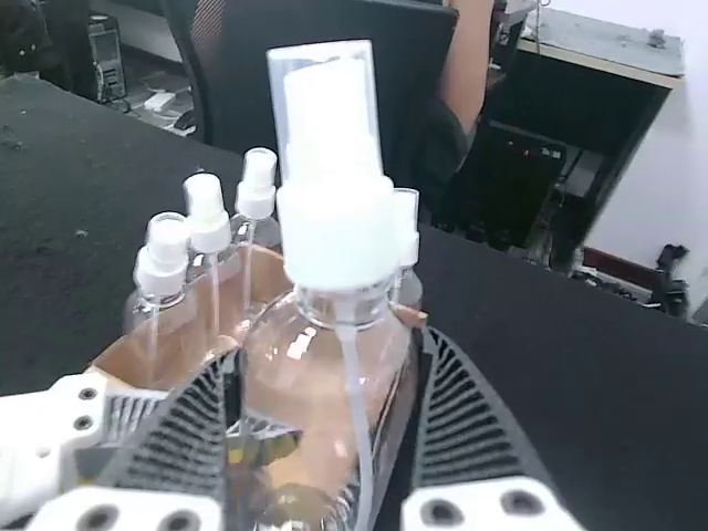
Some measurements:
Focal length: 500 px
Say the depth of the surface at <667, 224>.
Options: 104.6 cm | 150.4 cm
-> 150.4 cm
Which one is closer to the lens, the surface at <39, 163> or the surface at <437, 510>, in this image?
Options: the surface at <437, 510> | the surface at <39, 163>
-> the surface at <437, 510>
Depth check: is the surface at <563, 365> in front of the surface at <93, 75> from the camera's point of view?
Options: No | Yes
-> Yes
How far is the surface at <657, 132> from me, looking through this camera?
Options: 80.1 cm | 245.7 cm | 140.3 cm | 430.2 cm
-> 140.3 cm
